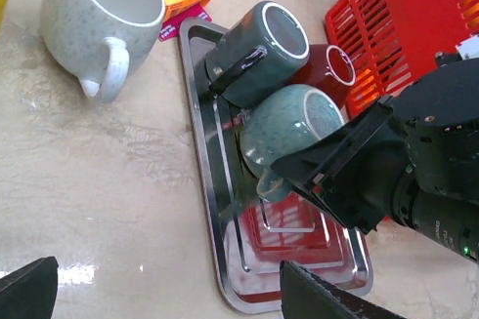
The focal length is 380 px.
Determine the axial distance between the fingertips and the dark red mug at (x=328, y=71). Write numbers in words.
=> Thirty-four centimetres
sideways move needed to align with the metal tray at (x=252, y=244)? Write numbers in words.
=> Right by eight centimetres
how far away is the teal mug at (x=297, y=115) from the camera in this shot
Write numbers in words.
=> Thirty-six centimetres
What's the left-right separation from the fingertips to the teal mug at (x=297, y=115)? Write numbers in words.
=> Right by eleven centimetres
